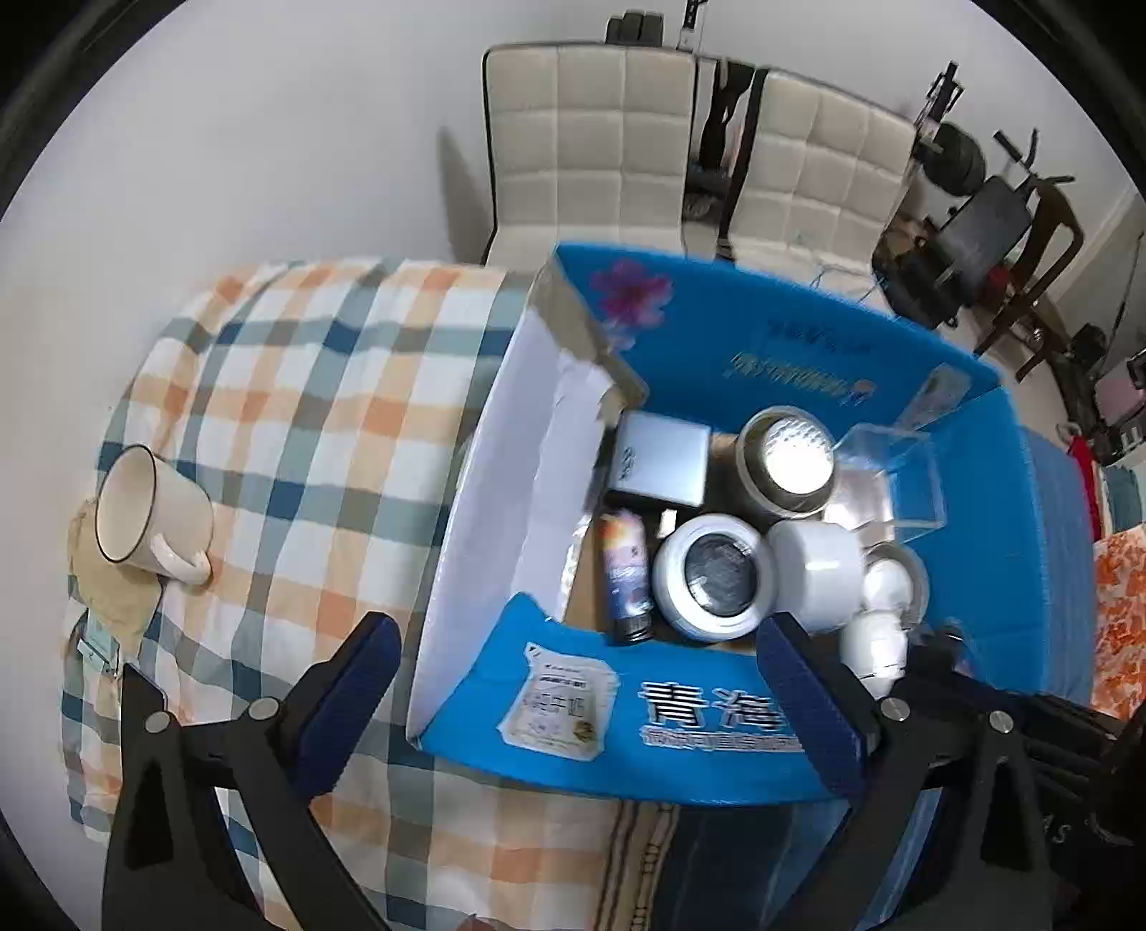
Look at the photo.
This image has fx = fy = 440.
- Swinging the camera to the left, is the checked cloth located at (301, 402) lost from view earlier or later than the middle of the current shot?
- later
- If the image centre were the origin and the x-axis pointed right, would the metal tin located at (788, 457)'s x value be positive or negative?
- positive
